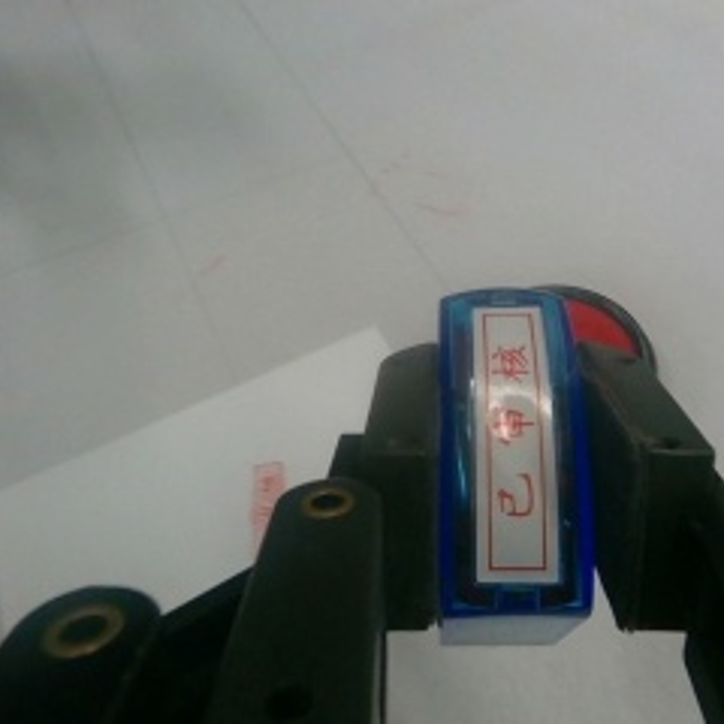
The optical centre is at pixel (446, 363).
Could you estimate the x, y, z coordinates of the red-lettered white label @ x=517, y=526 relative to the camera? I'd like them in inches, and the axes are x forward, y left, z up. 3.4, -0.4, -0.8
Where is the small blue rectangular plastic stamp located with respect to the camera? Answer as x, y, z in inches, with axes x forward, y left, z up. 3.5, -0.4, -0.4
